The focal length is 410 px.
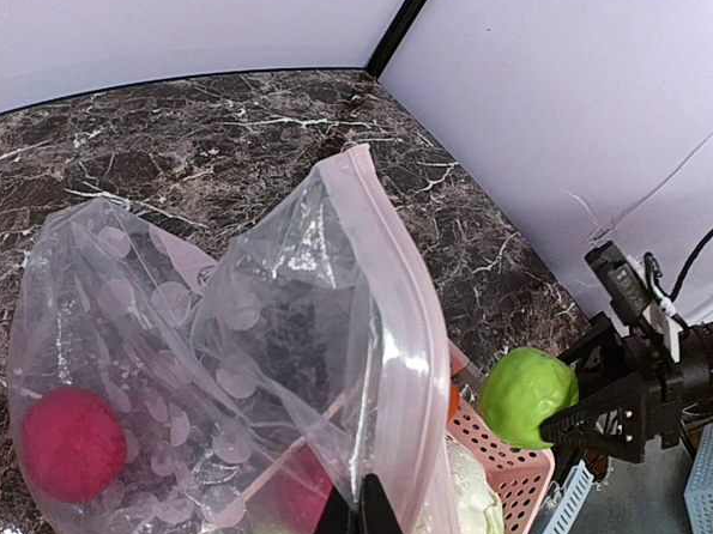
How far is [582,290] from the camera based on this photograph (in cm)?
72.6

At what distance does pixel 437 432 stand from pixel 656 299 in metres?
0.211

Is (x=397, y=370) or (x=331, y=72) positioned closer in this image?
(x=397, y=370)

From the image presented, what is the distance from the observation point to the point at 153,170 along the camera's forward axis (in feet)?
1.411

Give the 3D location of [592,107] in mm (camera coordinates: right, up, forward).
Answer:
(417, 283, 607)

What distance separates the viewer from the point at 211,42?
1.819 feet

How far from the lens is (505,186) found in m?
0.781

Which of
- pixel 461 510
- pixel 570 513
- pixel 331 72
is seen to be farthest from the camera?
pixel 331 72

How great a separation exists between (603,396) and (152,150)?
1.690 feet

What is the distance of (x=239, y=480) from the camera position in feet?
0.779

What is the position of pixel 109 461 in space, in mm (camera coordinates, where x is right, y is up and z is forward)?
(-163, -129, 217)

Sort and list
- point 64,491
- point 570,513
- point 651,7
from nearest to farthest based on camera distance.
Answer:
point 64,491 < point 570,513 < point 651,7

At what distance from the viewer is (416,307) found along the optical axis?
0.094m

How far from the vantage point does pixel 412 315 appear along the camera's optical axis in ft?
0.304

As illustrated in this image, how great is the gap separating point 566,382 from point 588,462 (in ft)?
1.158

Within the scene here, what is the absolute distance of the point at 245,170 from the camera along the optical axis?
49.5 cm

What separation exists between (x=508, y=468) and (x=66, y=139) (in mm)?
626

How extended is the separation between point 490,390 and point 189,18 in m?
0.606

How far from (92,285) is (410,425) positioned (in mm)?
309

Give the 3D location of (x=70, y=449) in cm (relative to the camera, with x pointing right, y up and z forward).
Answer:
(-18.3, -11.7, 20.0)

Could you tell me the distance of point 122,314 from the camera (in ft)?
0.953

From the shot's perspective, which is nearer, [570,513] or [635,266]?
[635,266]
